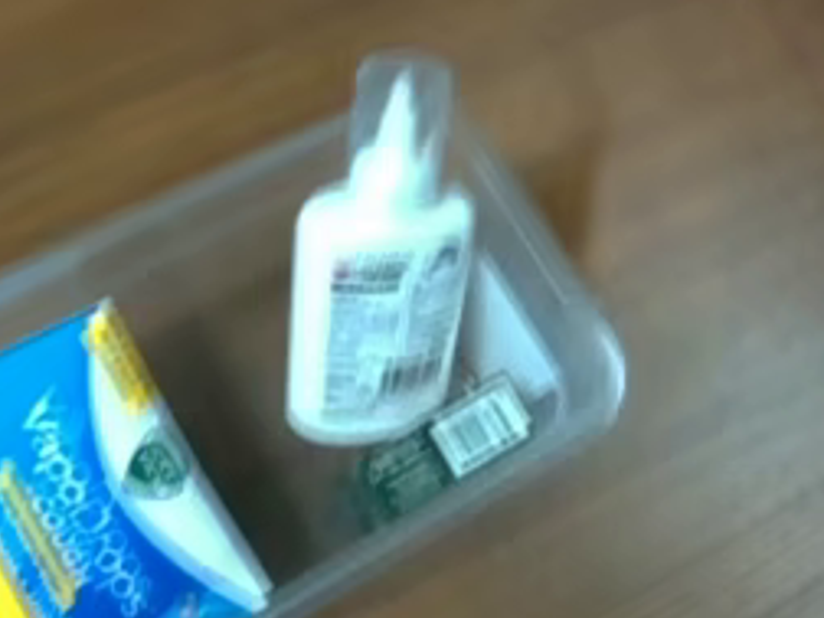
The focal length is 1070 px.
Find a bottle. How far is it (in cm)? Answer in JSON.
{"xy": [380, 273], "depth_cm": 35.3}
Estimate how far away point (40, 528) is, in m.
0.332
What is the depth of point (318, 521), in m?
0.420
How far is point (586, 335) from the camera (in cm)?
34.7
